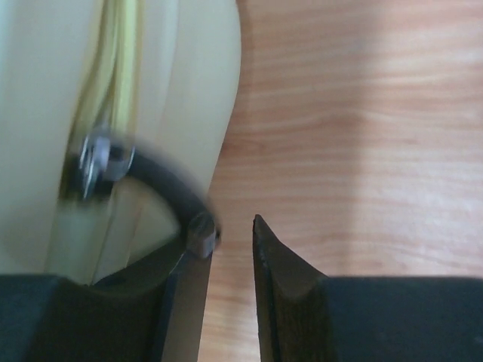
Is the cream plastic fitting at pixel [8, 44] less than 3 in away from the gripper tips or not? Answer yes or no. no
